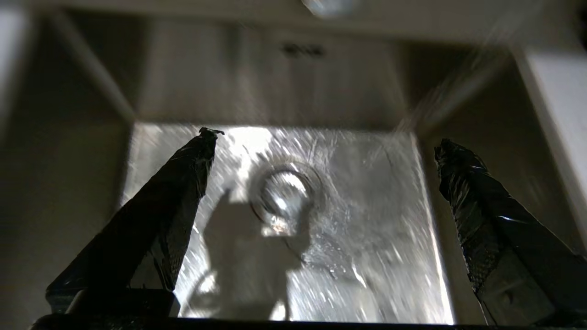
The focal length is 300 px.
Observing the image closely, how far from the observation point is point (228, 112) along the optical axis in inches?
18.39

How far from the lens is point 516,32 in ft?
1.042

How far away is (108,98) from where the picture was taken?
400 mm

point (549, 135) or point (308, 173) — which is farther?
point (308, 173)

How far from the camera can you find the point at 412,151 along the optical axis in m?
0.515

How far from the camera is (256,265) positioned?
0.425 m

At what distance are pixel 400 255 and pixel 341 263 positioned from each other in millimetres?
93

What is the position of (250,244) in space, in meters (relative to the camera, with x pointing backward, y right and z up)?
(-0.434, -0.065, -0.109)

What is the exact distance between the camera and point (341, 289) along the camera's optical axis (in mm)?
429

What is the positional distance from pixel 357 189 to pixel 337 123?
4.45 inches

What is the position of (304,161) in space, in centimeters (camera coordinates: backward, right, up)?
(-48.7, 1.5, 1.2)

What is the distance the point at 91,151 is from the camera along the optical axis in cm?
38.3

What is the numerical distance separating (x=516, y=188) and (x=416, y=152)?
0.200m

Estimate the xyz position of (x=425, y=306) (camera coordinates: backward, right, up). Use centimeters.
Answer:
(-43.6, 18.9, -20.1)

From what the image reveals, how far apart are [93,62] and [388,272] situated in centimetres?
47.7

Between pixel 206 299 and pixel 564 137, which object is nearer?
pixel 564 137

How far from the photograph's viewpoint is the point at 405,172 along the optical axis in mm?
500

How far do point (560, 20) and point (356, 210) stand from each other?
1.068ft

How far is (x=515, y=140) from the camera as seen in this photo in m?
0.321

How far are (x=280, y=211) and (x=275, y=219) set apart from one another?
1.4cm
